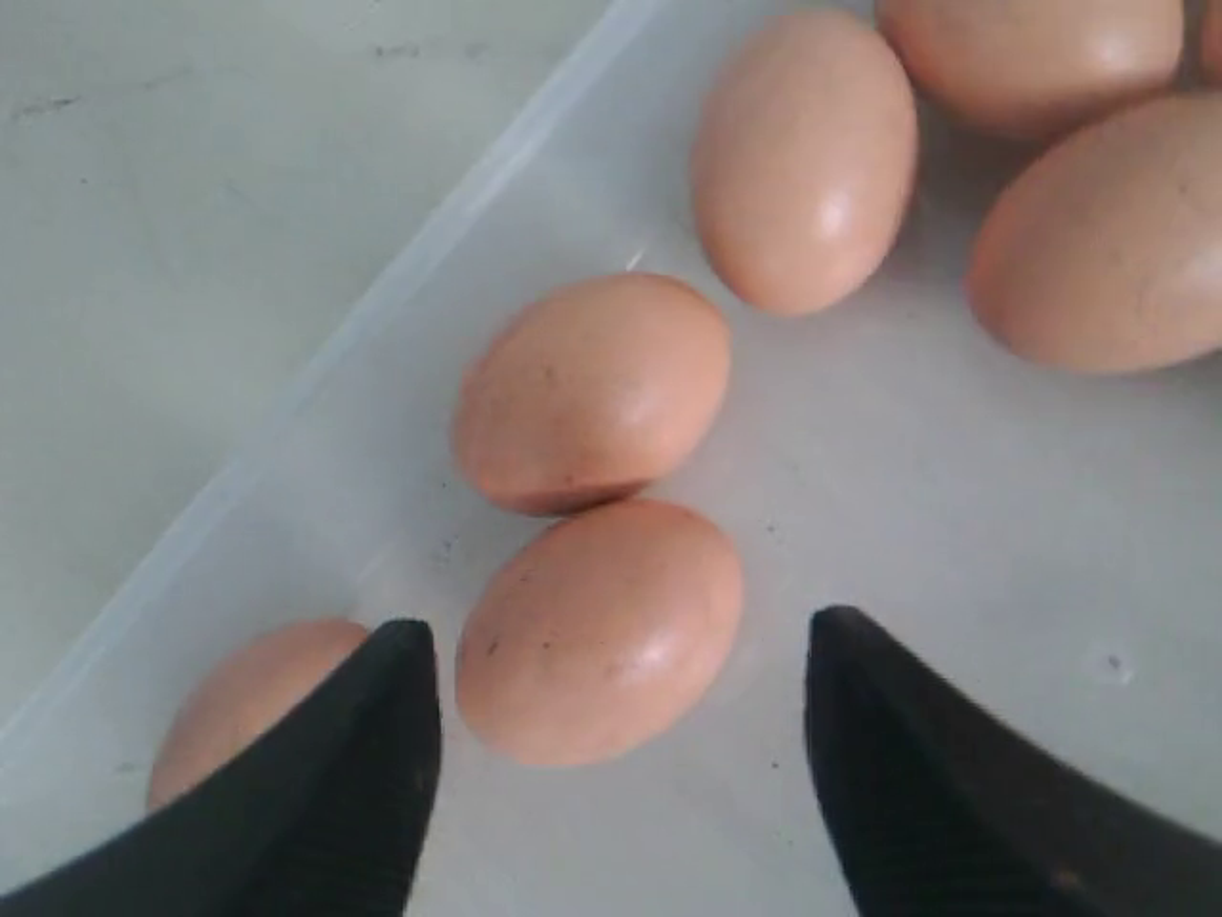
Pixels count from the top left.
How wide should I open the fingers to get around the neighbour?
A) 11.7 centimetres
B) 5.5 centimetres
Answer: B)
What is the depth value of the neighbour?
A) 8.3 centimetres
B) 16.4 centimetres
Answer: B)
